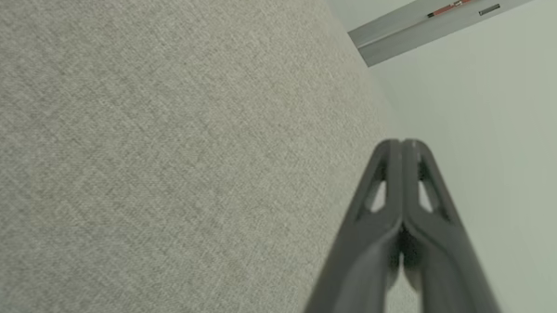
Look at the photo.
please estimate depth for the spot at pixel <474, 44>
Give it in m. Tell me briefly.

The depth of the spot at pixel <474, 44> is 0.712 m.

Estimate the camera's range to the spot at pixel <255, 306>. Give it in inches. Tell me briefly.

The spot at pixel <255, 306> appears at a camera distance of 9.2 in.

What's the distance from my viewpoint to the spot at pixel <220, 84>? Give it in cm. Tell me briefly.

The z-distance from the camera to the spot at pixel <220, 84> is 26.0 cm.

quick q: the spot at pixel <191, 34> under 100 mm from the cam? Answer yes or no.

No.

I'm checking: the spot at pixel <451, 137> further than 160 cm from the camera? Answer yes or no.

No.

